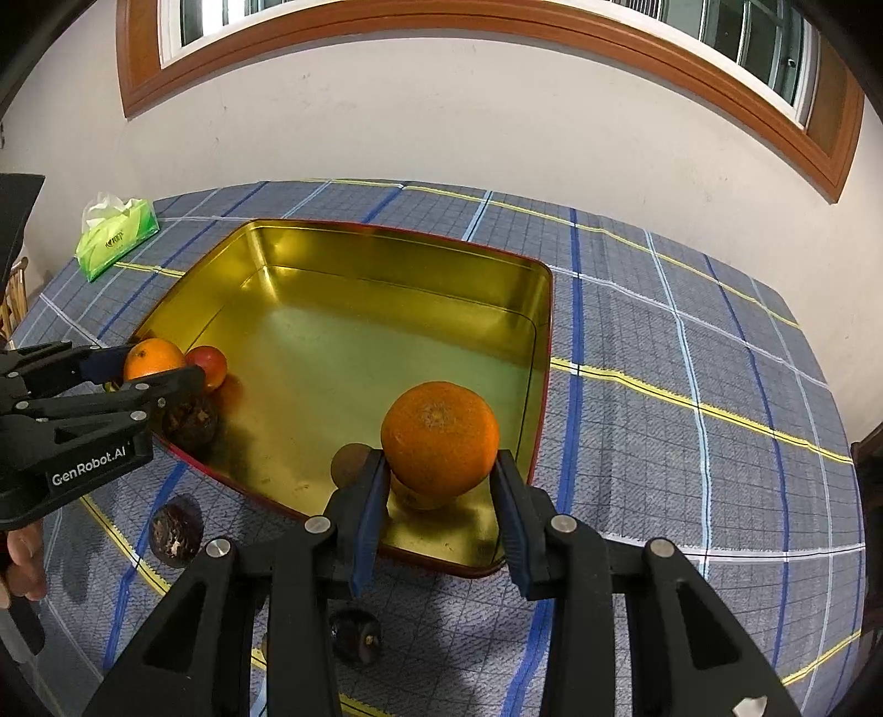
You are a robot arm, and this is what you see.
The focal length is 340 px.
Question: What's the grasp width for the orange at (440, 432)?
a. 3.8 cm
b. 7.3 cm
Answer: a. 3.8 cm

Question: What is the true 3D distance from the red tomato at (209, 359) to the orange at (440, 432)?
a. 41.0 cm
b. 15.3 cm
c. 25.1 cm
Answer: b. 15.3 cm

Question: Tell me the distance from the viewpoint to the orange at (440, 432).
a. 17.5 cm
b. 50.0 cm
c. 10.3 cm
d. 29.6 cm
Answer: c. 10.3 cm

